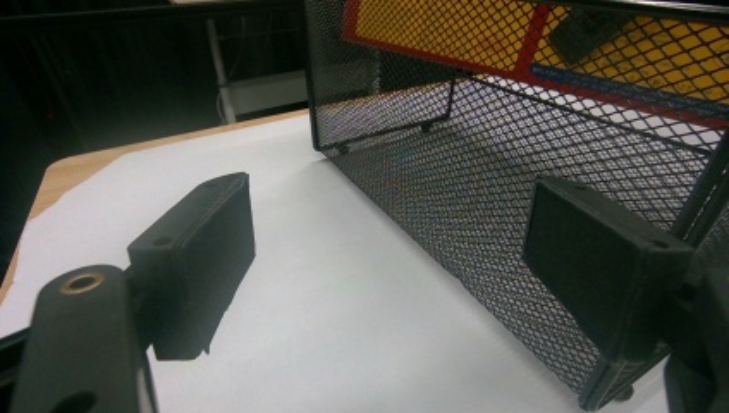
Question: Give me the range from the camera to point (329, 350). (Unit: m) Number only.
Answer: 0.196

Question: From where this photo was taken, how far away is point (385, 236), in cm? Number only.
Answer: 27.7

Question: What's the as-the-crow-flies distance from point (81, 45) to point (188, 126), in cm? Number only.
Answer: 44.6

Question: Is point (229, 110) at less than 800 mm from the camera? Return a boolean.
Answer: false

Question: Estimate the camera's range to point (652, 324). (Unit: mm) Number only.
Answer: 73

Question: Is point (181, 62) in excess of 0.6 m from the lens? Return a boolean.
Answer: true

